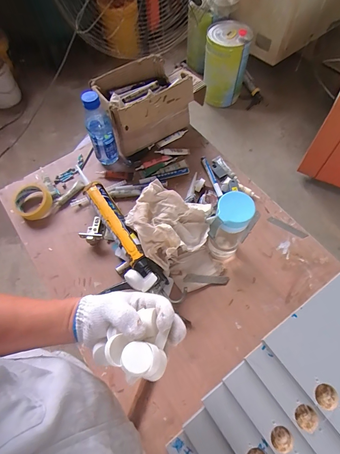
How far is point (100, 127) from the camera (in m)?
0.689
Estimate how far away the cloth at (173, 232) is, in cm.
64.1
